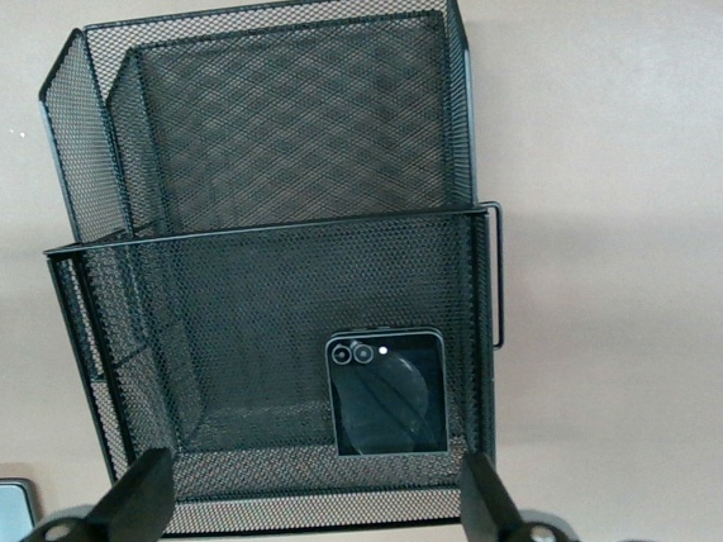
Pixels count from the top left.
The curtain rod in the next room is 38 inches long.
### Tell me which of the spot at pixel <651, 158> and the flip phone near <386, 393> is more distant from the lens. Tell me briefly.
The spot at pixel <651, 158>, by depth.

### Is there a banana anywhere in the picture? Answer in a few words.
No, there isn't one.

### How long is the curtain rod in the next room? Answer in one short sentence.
The curtain rod is 38 inches long.

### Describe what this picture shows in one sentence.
A black mesh organizer stands on a pale surface with a dark folded phone in its front section, while two dark gripper fingers reach in from the bottom edge.

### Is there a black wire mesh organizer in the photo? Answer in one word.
Yes

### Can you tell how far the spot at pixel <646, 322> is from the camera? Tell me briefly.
0.434 meters, roughly.

